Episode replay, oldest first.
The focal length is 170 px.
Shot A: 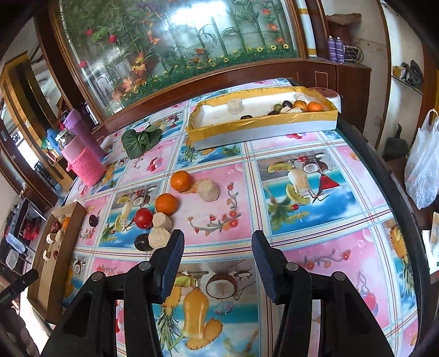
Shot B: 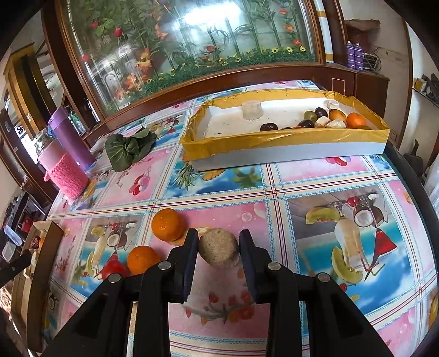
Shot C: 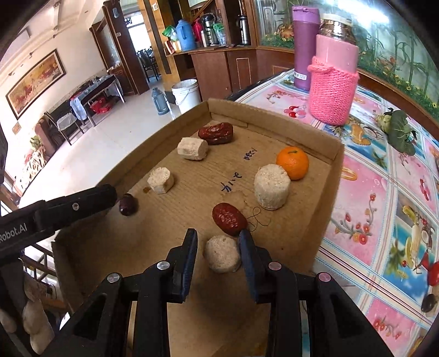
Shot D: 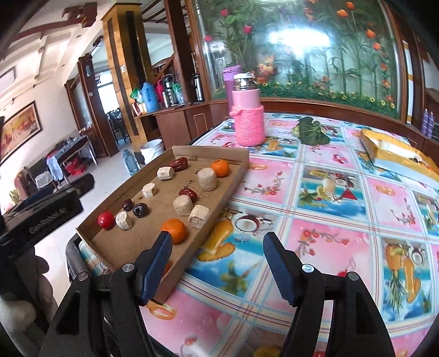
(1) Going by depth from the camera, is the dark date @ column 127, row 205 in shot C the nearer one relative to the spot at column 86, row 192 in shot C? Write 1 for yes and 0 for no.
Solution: 0
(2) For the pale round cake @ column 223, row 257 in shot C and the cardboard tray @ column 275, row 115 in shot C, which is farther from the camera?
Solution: The cardboard tray
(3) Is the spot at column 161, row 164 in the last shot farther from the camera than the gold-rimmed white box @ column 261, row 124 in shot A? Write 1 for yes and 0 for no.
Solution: 1
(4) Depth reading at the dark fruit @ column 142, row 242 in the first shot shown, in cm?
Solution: 20.0 cm
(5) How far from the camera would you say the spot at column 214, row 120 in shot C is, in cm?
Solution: 25.8 cm
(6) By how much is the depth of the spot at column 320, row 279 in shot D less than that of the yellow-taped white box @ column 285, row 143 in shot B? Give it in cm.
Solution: 10.8 cm
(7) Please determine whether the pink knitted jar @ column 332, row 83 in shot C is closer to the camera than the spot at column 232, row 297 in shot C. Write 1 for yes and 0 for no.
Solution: 0
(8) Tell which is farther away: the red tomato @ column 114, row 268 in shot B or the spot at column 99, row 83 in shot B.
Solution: The spot at column 99, row 83 in shot B
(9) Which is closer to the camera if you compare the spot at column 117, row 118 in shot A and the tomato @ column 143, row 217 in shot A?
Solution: The tomato @ column 143, row 217 in shot A
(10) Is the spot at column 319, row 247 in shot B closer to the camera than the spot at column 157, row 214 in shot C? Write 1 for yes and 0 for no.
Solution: 1
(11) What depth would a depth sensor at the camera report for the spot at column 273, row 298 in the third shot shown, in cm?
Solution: 6.1 cm
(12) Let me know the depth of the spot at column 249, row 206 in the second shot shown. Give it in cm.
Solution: 16.8 cm
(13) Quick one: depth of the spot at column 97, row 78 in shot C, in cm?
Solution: 252.6 cm
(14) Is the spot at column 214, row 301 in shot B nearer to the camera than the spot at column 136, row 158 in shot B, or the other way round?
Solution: The spot at column 214, row 301 in shot B
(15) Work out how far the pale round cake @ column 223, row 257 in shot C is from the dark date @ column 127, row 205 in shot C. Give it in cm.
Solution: 12.2 cm
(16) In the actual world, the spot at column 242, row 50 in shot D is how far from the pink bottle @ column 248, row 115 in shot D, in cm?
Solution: 121.3 cm
